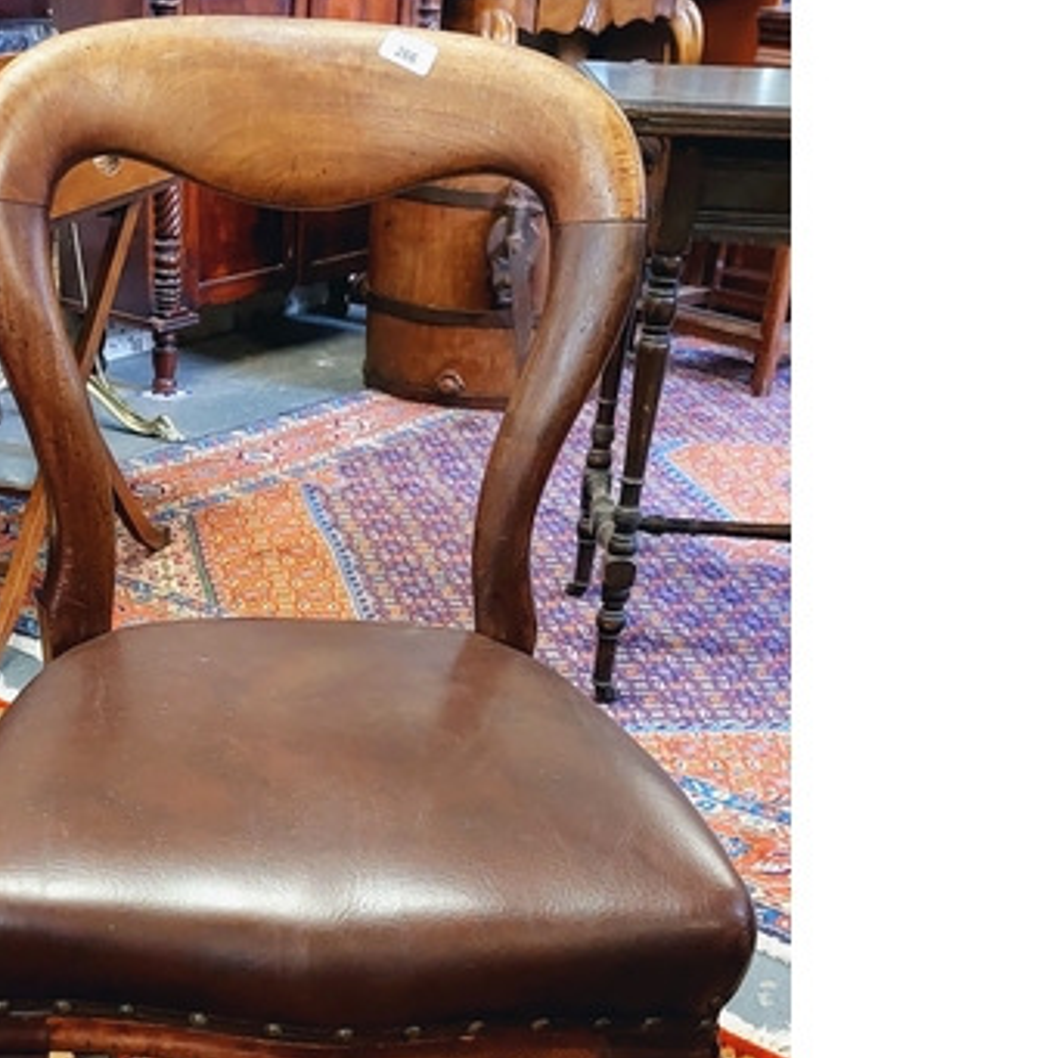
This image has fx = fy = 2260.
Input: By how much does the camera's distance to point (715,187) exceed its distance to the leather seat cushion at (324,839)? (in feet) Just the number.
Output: 2.4
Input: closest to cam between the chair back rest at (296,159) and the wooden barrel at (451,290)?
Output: chair back rest
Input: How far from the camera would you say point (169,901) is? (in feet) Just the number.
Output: 4.5
